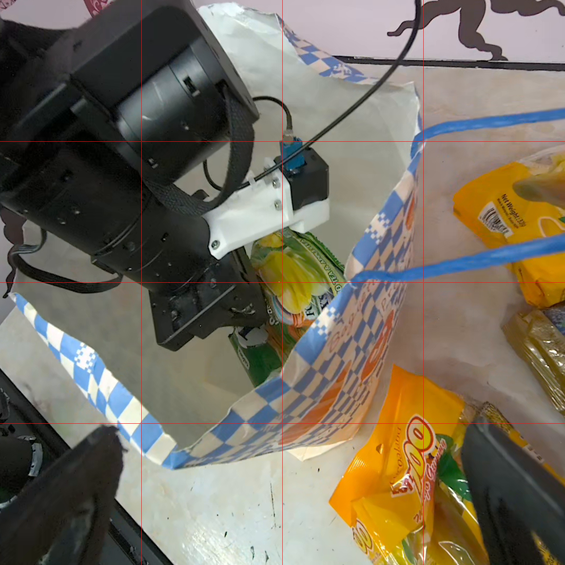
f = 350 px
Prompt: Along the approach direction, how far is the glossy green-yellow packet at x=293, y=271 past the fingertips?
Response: 0.166 meters

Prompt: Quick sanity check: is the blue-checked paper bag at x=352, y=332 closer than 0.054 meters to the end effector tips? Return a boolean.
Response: false

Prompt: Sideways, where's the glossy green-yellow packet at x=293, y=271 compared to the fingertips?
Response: right: 0.004 meters

